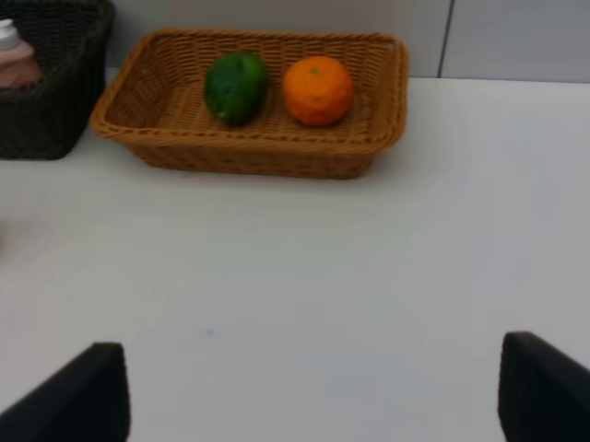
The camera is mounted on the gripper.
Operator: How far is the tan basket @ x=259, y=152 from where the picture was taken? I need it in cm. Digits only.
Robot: 52.0
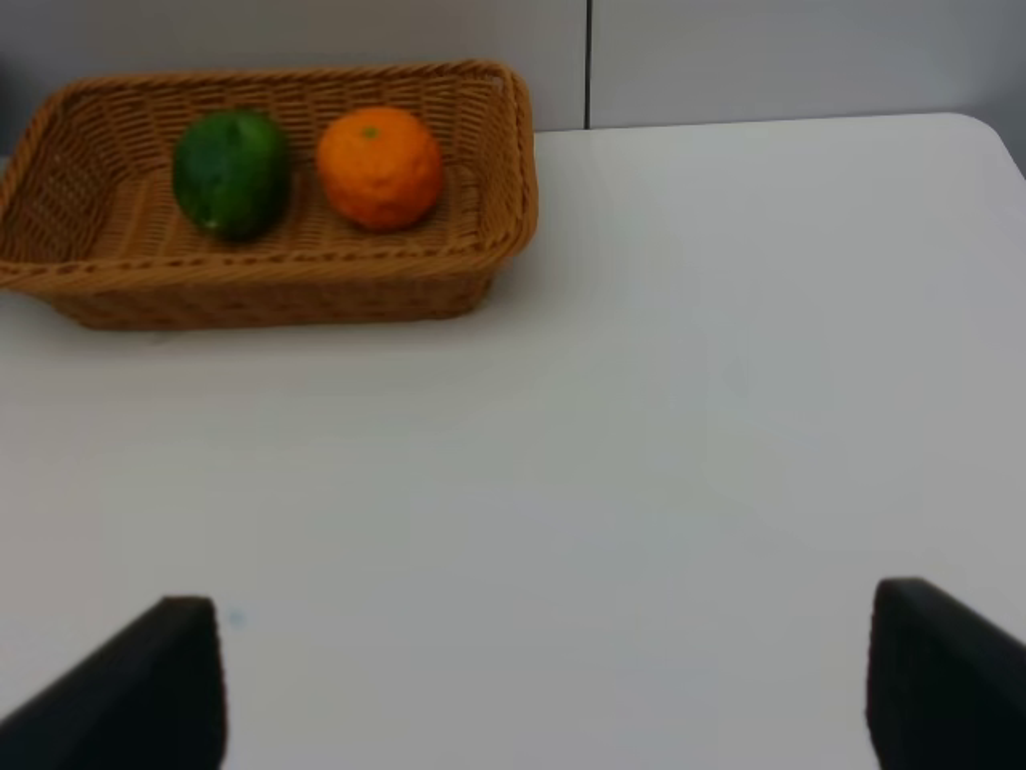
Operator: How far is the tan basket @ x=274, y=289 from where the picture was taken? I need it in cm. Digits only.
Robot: 50.7
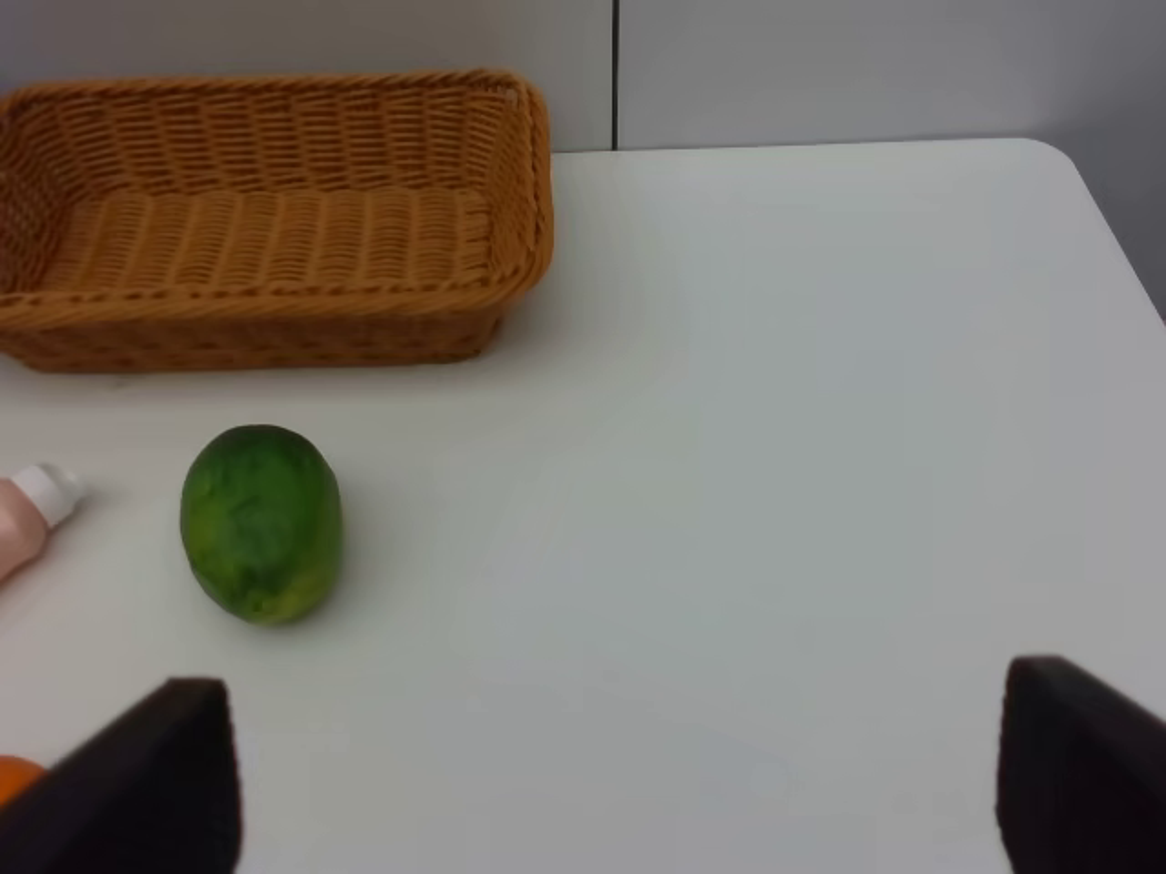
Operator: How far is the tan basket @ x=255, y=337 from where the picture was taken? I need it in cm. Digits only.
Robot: 51.6
